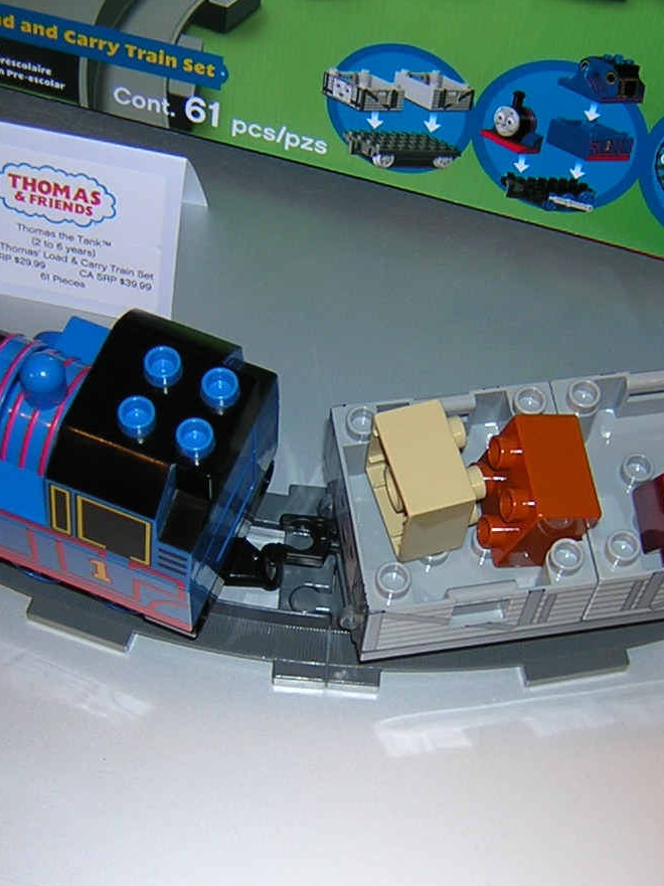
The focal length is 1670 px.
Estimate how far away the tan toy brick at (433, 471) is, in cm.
47.7
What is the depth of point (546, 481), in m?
0.460
